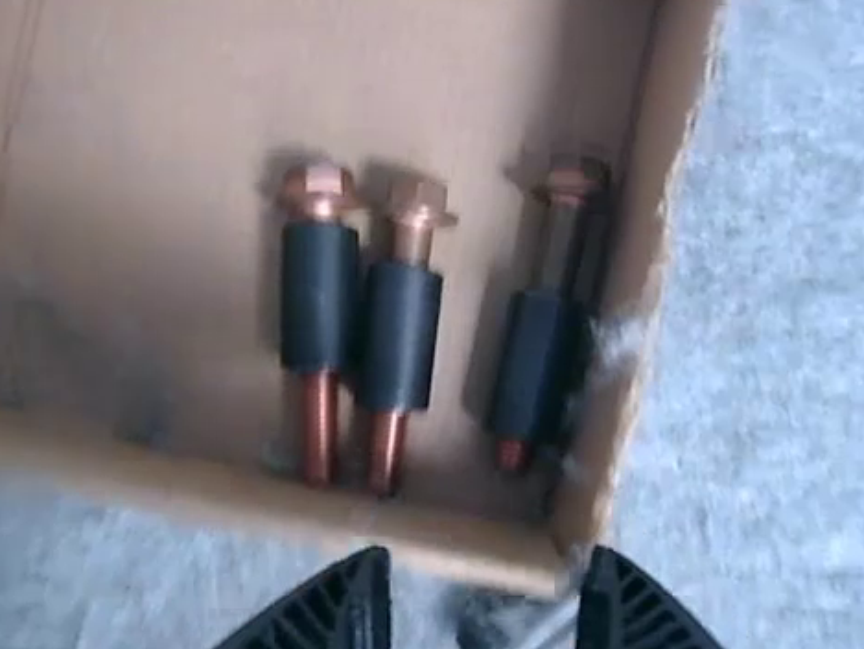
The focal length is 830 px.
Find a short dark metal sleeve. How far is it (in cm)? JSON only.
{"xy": [319, 251], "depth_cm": 19.0}
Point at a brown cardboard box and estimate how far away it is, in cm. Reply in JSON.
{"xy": [70, 141], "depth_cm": 20.4}
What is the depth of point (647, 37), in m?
0.204
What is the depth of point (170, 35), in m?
0.204
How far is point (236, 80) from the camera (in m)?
0.204
